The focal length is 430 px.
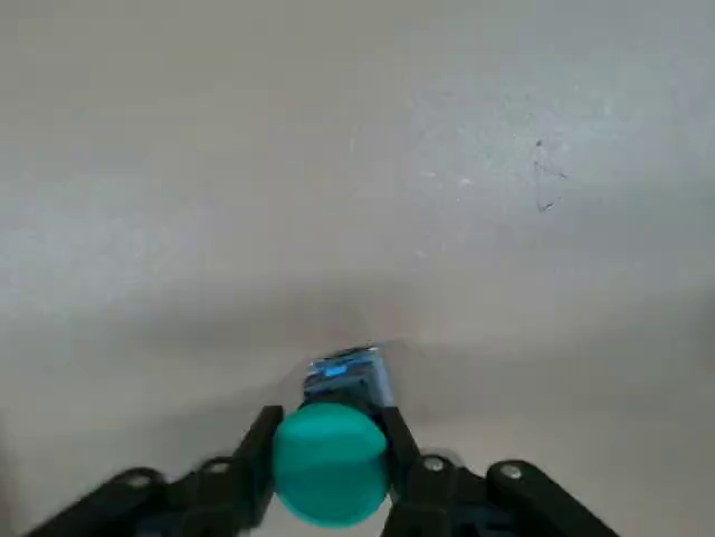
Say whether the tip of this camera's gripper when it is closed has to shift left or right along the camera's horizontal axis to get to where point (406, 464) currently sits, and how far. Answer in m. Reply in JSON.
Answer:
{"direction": "right", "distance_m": 0.021}

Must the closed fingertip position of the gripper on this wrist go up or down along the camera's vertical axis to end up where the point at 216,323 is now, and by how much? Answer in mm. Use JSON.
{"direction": "up", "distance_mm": 29}

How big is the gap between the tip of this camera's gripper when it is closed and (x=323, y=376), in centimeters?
3.0

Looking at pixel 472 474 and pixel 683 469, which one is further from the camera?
pixel 683 469

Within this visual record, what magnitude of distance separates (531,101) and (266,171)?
12.5 cm

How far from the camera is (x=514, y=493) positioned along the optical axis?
94 mm

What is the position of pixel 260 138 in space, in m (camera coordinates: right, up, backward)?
(-0.046, 0.062, -0.201)

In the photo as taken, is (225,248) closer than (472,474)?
No

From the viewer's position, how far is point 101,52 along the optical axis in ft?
0.665

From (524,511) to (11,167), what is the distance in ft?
0.840

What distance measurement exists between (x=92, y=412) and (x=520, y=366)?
0.211 metres

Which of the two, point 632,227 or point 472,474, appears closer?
point 472,474

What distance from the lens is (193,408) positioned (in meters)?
0.212

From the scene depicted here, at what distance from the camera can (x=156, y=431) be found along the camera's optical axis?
21.4 centimetres

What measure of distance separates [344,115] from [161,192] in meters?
0.094

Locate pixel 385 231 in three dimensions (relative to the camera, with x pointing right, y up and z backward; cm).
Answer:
(1.3, 1.8, -20.1)

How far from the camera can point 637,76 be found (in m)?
0.191

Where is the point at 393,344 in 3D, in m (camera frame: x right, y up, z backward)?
(0.016, -0.035, -0.205)

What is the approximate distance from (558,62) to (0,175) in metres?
0.268

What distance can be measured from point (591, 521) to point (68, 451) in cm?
23.7

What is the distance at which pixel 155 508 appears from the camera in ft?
0.331

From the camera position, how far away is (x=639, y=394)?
0.200 metres

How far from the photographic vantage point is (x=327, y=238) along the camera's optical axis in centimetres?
20.3

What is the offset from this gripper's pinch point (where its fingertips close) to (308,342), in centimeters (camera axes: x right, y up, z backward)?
(-1.5, 2.0, -5.1)

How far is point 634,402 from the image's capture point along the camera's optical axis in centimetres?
20.0
